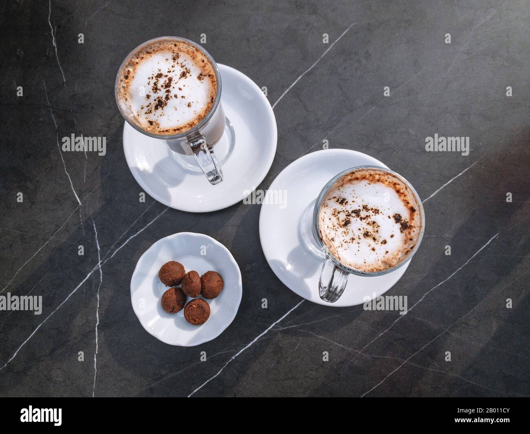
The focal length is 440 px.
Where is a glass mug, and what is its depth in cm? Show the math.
Location: (194, 135)
Endpoints: (134, 49), (221, 180)
Apparent size = √((221 − 134)² + (180 − 49)²) = 157 px
Real size ≈ 12.1 cm
Distance from the camera = focal length × real size ÷ apparent size = 440 × 12.1 ÷ 157 = 33.9 cm
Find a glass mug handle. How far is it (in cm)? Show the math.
Location: (206, 159)
Endpoints: (193, 136), (218, 183)
Apparent size = √((218 − 193)² + (183 − 136)²) = 53 px
Real size ≈ 4.1 cm
Distance from the camera = focal length × real size ÷ apparent size = 440 × 4.1 ÷ 53 = 34.0 cm
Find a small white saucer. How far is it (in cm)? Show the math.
Location: (298, 232)
Endpoints: (298, 159), (325, 305)
Apparent size = √((325 − 298)² + (305 − 159)²) = 148 px
Real size ≈ 12.7 cm
Distance from the camera = focal length × real size ÷ apparent size = 440 × 12.7 ÷ 148 = 37.8 cm
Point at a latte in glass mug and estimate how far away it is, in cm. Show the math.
Location: (370, 219)
Endpoints: (352, 170), (389, 267)
Apparent size = √((389 − 352)² + (267 − 170)²) = 104 px
Real size ≈ 7.9 cm
Distance from the camera = focal length × real size ÷ apparent size = 440 × 7.9 ÷ 104 = 33.4 cm
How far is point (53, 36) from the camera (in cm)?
41.9
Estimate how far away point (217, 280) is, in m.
0.388
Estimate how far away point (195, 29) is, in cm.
41.4
